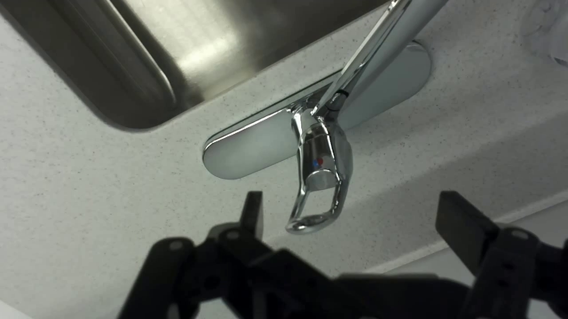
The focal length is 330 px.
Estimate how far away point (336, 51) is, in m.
0.312
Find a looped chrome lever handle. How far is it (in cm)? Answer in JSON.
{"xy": [324, 154], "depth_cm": 26.0}
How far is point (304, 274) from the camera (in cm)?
8.9
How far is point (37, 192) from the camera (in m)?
0.363
